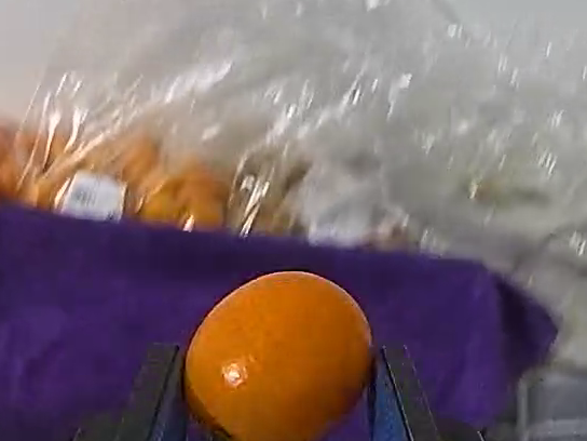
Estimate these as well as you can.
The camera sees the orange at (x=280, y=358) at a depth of 10.4 cm.
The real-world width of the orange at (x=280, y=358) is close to 3.3 cm.
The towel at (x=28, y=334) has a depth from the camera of 37.9 cm.
